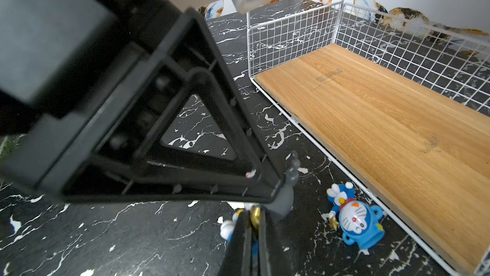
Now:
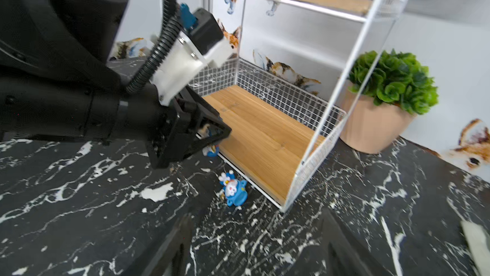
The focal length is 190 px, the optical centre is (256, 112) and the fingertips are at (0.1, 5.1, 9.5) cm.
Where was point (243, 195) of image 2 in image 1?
[378, 237]
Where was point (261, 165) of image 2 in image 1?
[403, 181]
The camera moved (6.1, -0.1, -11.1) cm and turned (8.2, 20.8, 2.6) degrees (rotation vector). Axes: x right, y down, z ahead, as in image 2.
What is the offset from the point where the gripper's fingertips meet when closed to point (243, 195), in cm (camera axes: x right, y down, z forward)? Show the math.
Match in image 1: (378, 237)
Lens distortion: small
With the camera's turn undone = (378, 237) rotated by (-8.2, -20.8, -2.6) degrees = (309, 252)
Disparity in x = 309 − 243 = 66 px
Pixels from centre = 309 − 256 = 53 px
Depth = (focal length × move right − pixels from centre × move ahead) / disparity = (190 × 6.1 − 53 × (-11.1)) / 66 = (1159 − (-588.3)) / 66 = 1747.3 / 66 = 26.5 cm
Right of the camera ≈ -1.9 cm
Down from the camera ≈ 10.8 cm
Offset = (right, down, depth) − fingertips = (-1.9, 10.8, 26.5) − (0.1, 5.1, 9.5) = (-2.0, 5.7, 17.0) cm
Would closing now pinch that exact spot? no
